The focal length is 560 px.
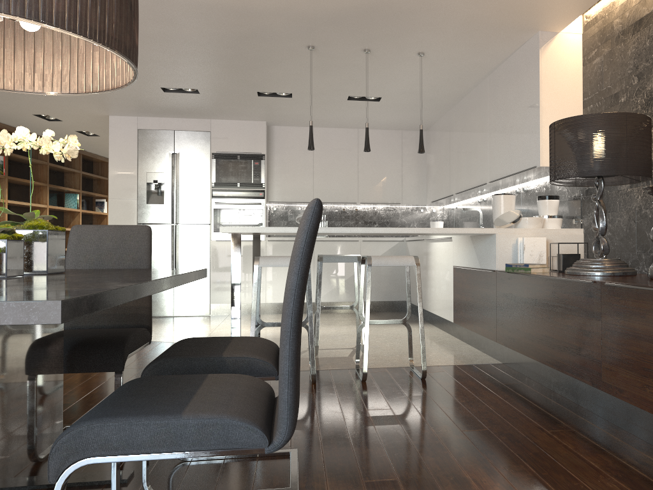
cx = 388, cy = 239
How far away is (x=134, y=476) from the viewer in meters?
2.09

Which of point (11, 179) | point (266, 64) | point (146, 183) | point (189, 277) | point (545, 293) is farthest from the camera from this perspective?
point (11, 179)

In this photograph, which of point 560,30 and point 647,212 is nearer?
point 647,212

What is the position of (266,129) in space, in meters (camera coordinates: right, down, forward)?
(-1.58, -1.42, 7.27)

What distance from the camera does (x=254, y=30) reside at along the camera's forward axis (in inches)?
167

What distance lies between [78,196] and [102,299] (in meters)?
9.28

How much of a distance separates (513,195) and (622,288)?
2009mm

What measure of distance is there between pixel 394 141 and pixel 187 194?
2.83 metres

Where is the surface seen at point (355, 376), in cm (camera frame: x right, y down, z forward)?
(-22, 91, 372)

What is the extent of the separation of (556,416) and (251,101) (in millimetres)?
4837

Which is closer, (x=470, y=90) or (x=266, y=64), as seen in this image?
(x=266, y=64)

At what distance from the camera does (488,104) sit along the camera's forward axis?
211 inches

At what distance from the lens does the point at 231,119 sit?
717 cm

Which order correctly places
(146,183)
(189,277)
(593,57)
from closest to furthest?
(189,277) < (593,57) < (146,183)

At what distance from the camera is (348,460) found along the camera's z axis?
7.34 ft

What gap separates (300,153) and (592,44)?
4.35 metres

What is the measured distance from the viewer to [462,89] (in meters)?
5.83

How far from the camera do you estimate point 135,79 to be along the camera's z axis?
73.5 inches

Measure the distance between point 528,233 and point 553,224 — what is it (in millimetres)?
324

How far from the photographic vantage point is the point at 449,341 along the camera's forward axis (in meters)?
5.11

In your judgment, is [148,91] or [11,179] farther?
[11,179]

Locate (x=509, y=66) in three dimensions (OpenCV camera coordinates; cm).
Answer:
(105, -150, 485)

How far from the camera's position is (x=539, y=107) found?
4.25m
